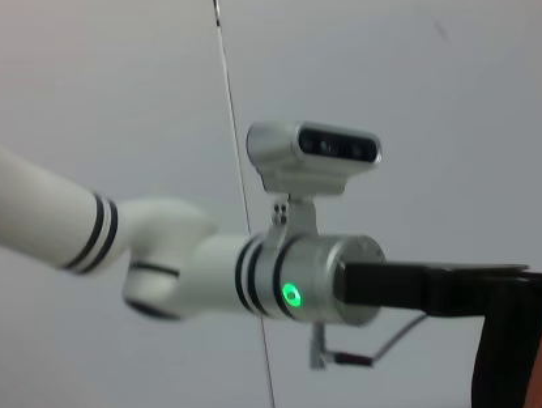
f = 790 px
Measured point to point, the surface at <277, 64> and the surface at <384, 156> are 150 millimetres apart.
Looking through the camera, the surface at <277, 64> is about 840 millimetres away.
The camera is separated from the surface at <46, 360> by 809 millimetres.
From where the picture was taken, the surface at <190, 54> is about 830 millimetres away.
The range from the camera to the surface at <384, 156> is 854 millimetres.
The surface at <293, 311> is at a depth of 489 millimetres.
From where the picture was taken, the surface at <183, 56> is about 829 millimetres away.
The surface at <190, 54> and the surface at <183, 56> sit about 7 millimetres from each other.
